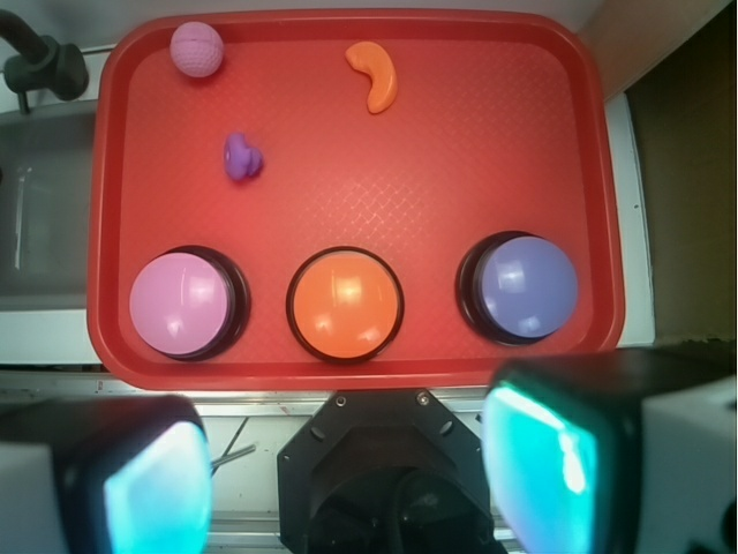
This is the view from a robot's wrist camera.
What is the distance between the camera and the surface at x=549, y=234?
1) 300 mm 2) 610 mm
1) 300 mm
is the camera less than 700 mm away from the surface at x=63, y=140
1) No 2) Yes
2) Yes
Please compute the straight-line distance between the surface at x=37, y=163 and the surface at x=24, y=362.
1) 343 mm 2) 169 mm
2) 169 mm
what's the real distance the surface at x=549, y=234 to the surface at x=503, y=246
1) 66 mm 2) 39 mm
1) 66 mm
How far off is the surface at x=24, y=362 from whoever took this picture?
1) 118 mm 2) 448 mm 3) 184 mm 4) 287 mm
4) 287 mm
